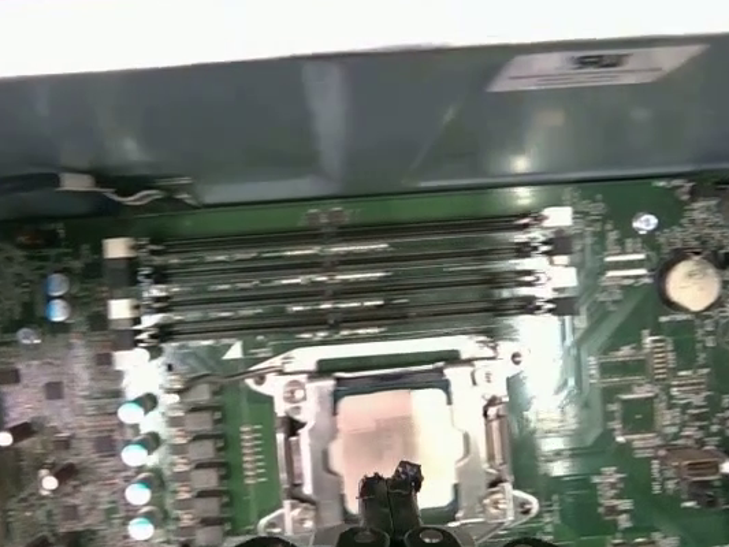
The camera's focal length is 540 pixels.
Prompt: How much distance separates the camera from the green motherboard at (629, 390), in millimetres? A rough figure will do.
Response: 205 millimeters.

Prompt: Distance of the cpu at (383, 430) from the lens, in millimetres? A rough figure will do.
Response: 191 millimeters.

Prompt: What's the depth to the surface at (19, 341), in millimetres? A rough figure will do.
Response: 193 millimeters.

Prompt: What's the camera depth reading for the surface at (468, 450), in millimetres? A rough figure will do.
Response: 194 millimeters.

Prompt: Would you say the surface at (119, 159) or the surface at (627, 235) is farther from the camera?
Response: The surface at (627, 235).

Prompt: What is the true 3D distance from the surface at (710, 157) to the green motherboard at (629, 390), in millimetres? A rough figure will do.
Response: 87 millimeters.

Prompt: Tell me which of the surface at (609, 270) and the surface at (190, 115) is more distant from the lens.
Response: The surface at (609, 270).

